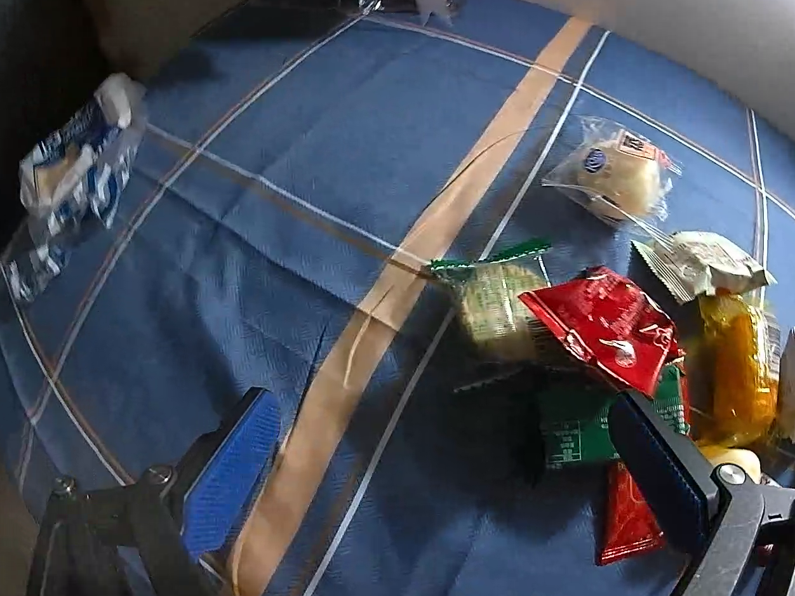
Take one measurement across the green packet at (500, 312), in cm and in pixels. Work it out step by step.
Actual span ≈ 5.3 cm
Endpoints: (489, 257), (511, 361)
Span in the image = √((511 - 489)² + (361 - 257)²) = 106 px
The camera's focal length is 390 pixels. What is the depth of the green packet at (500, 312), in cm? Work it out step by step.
Distance from the camera = focal length × actual span / span in the image = 390 × 5.3 / 106 = 19.5 cm
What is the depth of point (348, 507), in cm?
16.1
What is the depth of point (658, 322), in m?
0.159
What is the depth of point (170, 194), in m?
0.236
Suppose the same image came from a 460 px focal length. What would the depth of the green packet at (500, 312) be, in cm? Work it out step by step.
Distance from the camera = focal length × actual span / span in the image = 460 × 5.3 / 106 = 23.0 cm
